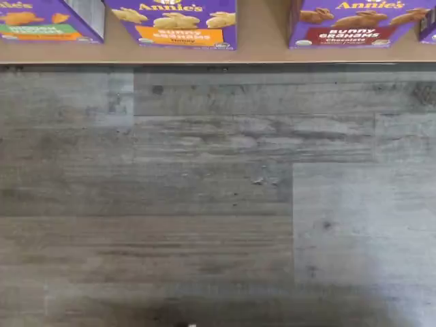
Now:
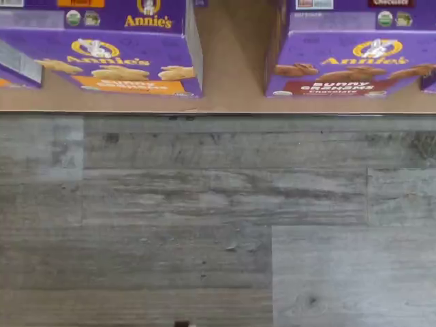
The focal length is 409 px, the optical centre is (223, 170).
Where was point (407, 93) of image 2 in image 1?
[408, 44]
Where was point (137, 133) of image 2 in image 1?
[178, 85]
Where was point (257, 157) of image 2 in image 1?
[280, 104]
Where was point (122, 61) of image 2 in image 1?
[182, 8]
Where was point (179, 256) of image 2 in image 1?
[214, 188]
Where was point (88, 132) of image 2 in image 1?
[138, 85]
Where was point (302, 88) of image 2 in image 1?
[320, 36]
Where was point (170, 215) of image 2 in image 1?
[207, 154]
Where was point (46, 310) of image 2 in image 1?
[104, 233]
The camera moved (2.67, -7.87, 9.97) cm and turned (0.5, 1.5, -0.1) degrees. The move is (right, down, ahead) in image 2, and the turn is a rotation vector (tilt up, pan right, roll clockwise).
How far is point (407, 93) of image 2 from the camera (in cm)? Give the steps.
In image 1: (408, 44)
Lens distortion: small
Without the rotation = (408, 44) rotated by (-0.5, -1.5, 0.1) degrees = (395, 50)
Shift in y = 50 - 93 = -43 px
Pixels from centre = 50 - 170 = -120 px
Depth = (focal length * move down - pixels from centre * move ahead) / shift = (409 * (-7.87) - (-120) * 9.97) / (-43) = (-3218.83 - (-1196.4)) / (-43) = -2022.43 / (-43) = 47.0 cm
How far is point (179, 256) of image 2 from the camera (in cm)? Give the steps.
In image 1: (214, 188)
Lens distortion: small
Without the rotation = (214, 188) rotated by (-0.5, -1.5, 0.1) degrees = (203, 192)
Shift in y = 192 - 256 = -64 px
Pixels from centre = 192 - 170 = 22 px
Depth = (focal length * move down - pixels from centre * move ahead) / shift = (409 * (-7.87) - 22 * 9.97) / (-64) = (-3218.83 - 219.34) / (-64) = -3438.17 / (-64) = 53.7 cm
